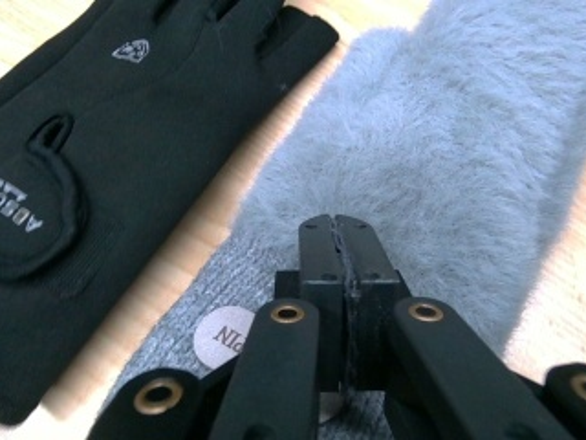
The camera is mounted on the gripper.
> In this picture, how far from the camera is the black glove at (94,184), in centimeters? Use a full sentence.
From the lens, the black glove at (94,184) is about 12.4 centimeters away.
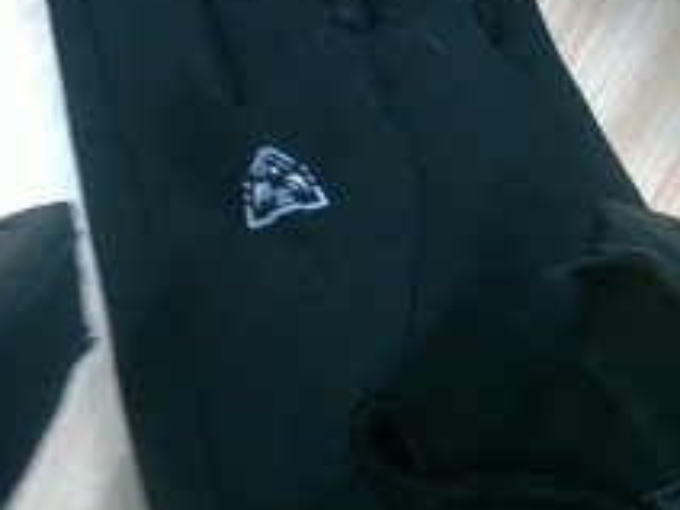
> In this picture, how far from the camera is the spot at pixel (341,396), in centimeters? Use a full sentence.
From the lens, the spot at pixel (341,396) is about 10.7 centimeters away.
